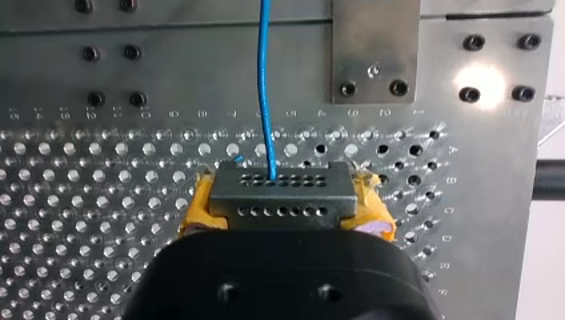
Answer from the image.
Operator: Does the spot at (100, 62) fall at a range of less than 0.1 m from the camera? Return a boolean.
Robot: false
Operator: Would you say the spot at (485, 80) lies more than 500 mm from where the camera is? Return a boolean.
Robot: false
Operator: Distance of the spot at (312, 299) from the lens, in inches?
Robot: about 2.8 in
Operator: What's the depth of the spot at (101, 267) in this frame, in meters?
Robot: about 0.310 m
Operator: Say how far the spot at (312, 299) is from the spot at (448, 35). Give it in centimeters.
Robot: about 21.6 cm
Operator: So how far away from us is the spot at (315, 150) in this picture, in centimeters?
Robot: about 26.6 cm
